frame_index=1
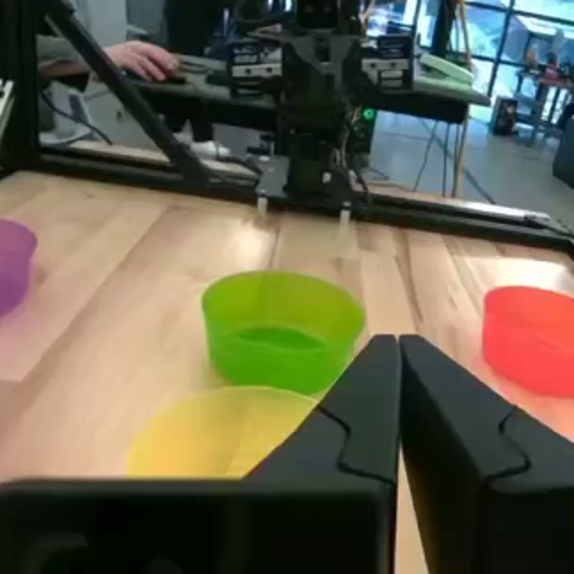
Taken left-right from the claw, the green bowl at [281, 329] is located 6.8 centimeters to the left.
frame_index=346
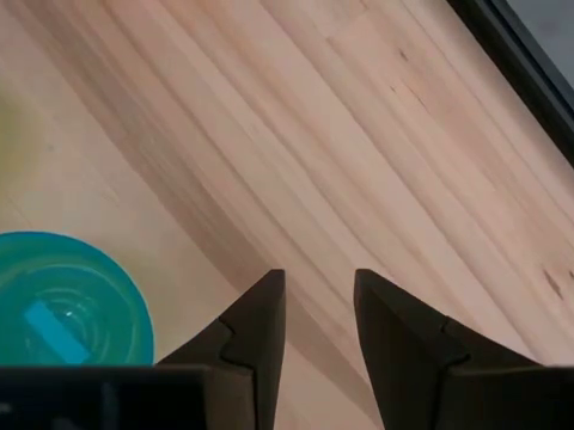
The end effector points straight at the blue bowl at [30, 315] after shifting 16.1 centimeters to the left and 7.7 centimeters down.
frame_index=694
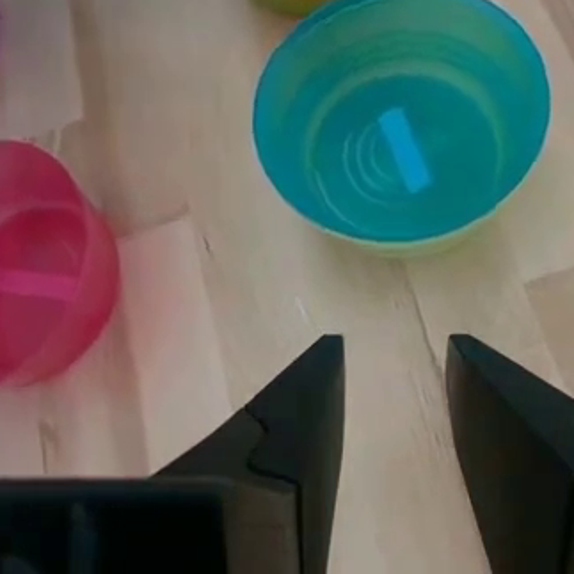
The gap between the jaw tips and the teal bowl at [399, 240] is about 11.3 centimeters.
